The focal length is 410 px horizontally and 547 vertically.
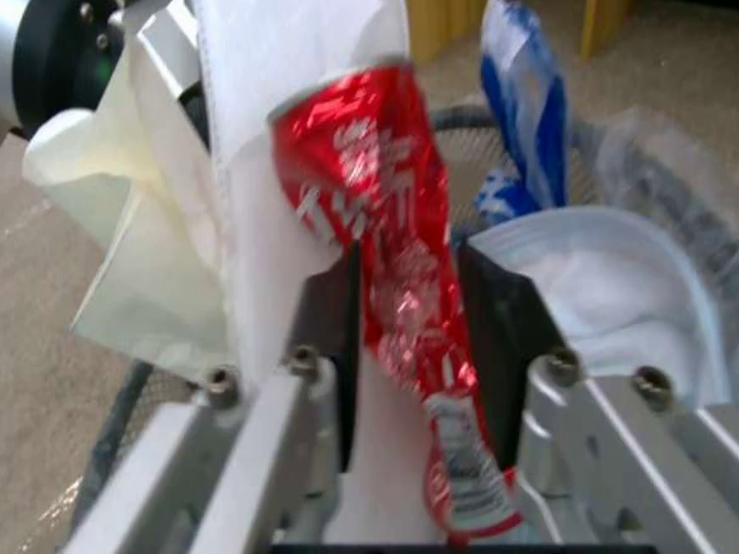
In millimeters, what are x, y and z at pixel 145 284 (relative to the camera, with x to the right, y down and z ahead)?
(-83, 2, 154)

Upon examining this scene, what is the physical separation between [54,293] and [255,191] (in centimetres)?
75.4

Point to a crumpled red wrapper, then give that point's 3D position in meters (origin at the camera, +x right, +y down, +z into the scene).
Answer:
[380,227], at (0.003, -0.011, 0.127)

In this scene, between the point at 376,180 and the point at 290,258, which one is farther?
the point at 290,258

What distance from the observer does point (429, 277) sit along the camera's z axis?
0.132 metres

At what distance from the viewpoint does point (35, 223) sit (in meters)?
0.860

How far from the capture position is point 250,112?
159 millimetres

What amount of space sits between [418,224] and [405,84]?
3.2cm

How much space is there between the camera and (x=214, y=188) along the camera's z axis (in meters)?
0.156

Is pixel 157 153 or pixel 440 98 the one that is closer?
pixel 157 153

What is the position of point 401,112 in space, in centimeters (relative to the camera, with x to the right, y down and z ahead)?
(0.9, -3.7, 12.2)

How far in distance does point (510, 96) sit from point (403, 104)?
59 mm

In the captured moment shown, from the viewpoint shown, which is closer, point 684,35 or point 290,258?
point 290,258

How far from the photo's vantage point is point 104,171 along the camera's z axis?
0.149m

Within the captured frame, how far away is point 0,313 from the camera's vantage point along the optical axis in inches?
28.18

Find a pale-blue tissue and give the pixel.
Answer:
[604, 286]

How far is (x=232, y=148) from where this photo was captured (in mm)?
156

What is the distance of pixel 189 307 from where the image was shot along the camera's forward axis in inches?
6.37
